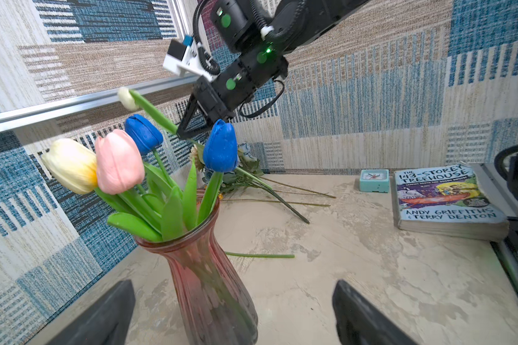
<question>To fix the centring error on the blue rose at column 147, row 136, should the camera be rotated left or right?</question>
<answer>left</answer>
<question>If the photo were mistakenly rotated 180 degrees and then flipped left-to-right, which side of centre would the blue rose at column 147, row 136 be on, left or right?</question>
<answer>left</answer>
